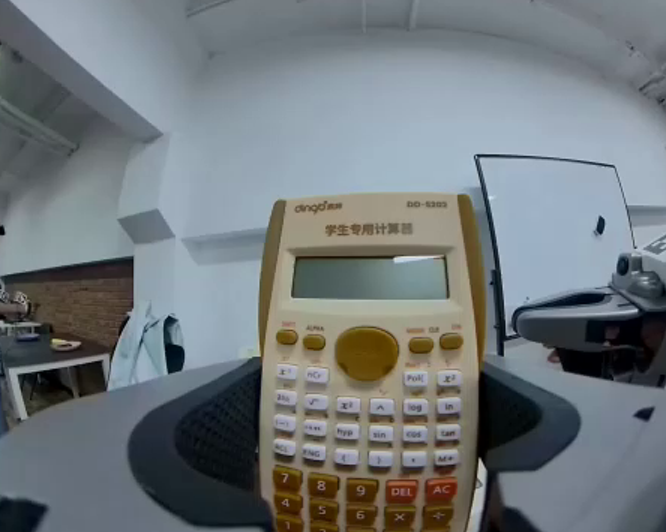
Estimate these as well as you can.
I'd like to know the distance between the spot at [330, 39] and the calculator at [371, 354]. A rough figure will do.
roughly 212 cm
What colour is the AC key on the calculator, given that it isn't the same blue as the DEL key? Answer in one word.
Red
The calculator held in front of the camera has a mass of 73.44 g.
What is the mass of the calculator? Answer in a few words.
73.44 g
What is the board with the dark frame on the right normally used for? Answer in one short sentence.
It is used for writing and drawing with markers that can be wiped off.
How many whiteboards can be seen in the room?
One whiteboard
